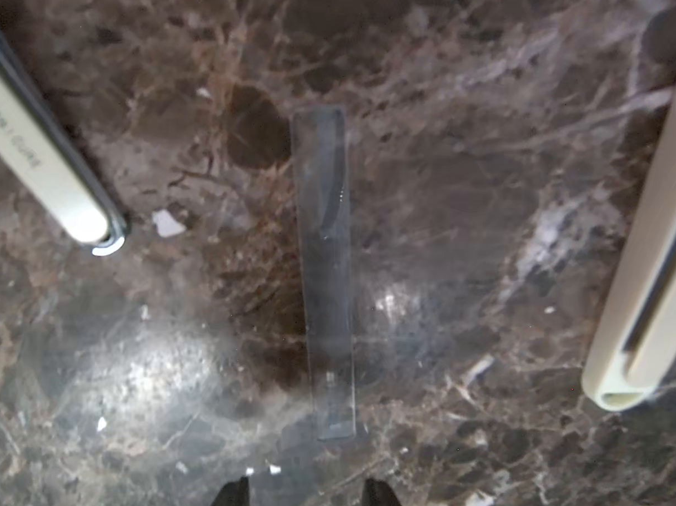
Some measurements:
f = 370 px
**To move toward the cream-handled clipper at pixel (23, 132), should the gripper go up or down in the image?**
Up.

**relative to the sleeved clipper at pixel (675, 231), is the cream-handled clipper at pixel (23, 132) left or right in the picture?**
Left.

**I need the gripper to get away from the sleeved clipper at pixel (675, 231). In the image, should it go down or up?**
Down.

